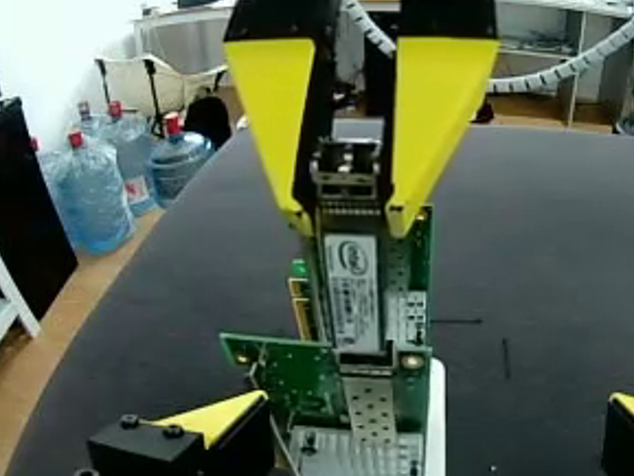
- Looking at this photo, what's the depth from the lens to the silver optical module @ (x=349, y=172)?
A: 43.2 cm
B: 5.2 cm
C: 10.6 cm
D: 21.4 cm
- C: 10.6 cm
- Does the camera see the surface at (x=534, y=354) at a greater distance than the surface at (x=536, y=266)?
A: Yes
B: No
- B: No
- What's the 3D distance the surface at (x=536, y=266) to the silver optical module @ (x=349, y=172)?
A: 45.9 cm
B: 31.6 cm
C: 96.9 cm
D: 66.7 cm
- B: 31.6 cm
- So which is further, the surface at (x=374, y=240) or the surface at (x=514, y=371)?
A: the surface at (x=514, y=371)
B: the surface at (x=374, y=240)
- A: the surface at (x=514, y=371)
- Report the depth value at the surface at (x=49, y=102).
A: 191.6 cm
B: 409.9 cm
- A: 191.6 cm
